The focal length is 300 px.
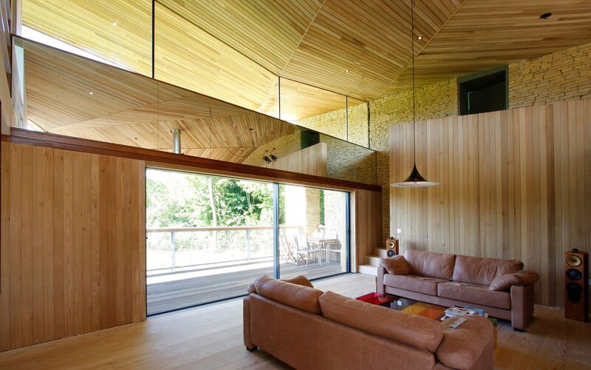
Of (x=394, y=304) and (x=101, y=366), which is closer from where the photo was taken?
(x=101, y=366)

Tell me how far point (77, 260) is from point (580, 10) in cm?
828

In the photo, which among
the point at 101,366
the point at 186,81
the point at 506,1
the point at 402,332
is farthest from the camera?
the point at 186,81

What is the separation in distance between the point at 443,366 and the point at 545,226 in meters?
4.66

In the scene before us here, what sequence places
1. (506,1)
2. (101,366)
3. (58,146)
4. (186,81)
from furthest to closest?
(186,81) > (506,1) > (58,146) > (101,366)

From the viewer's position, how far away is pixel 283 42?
599cm

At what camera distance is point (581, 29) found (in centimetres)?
544

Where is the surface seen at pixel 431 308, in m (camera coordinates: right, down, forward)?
(1.76, 1.60, 3.88)

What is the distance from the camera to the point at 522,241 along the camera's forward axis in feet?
17.4

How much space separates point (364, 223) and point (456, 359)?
6.58 metres

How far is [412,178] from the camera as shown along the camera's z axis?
408 centimetres

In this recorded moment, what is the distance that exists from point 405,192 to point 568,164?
2.80 meters

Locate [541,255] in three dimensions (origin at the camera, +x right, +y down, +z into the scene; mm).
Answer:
(4194, 1204, 5098)

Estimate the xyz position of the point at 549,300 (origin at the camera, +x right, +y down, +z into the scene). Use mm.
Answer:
(4205, 1898, 4934)

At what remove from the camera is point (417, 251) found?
18.3 feet

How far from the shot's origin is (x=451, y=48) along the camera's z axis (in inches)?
240

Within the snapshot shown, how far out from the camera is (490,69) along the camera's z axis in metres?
7.22

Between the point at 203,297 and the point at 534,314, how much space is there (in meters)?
5.34

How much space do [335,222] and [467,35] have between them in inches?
226

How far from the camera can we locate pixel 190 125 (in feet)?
16.2

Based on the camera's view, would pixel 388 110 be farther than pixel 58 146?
Yes

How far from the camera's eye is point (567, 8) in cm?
476

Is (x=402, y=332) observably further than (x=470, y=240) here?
No
